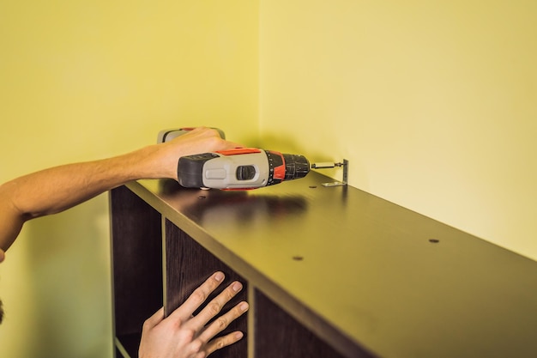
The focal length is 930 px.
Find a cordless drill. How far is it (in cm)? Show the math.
Position in the image: (238, 167)
Edge pixels: (177, 164), (308, 171)
Size in the image = √((308 − 177)² + (171 − 164)²) = 131 px
Real size ≈ 19.5 cm
Depth = focal length × real size ÷ size in the image = 930 × 19.5 ÷ 131 = 138.4 cm
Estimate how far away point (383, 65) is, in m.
1.444
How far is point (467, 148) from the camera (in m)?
1.304
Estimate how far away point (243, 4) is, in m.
1.802
